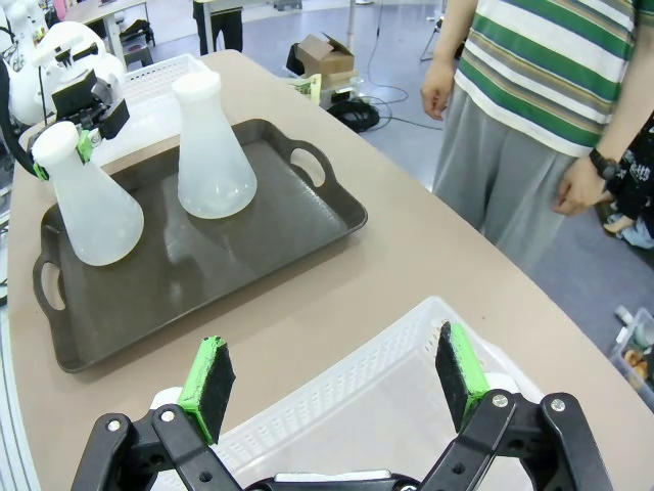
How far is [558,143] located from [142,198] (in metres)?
0.710

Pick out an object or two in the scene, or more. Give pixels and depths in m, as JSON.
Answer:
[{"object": "held flask", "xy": [87, 210], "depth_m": 0.343}]

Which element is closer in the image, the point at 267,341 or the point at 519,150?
the point at 267,341

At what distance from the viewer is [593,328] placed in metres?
1.304

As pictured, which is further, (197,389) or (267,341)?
(267,341)

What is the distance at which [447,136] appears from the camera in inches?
32.79

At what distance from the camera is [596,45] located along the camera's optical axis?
1.376 ft

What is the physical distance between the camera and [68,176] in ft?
1.007

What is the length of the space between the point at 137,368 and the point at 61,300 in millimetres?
148

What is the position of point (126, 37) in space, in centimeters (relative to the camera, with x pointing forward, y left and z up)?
(311.3, 220.0, 236.9)

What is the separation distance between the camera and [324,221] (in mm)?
456

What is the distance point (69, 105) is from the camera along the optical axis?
13.55 inches

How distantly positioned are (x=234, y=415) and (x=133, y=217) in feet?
0.854

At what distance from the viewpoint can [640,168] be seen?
1528 millimetres

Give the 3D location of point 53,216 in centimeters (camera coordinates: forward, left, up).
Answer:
(43.2, 39.8, 5.6)

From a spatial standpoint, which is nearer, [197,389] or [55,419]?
[197,389]

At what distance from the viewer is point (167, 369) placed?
33.2 centimetres

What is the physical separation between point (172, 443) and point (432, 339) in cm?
29.8
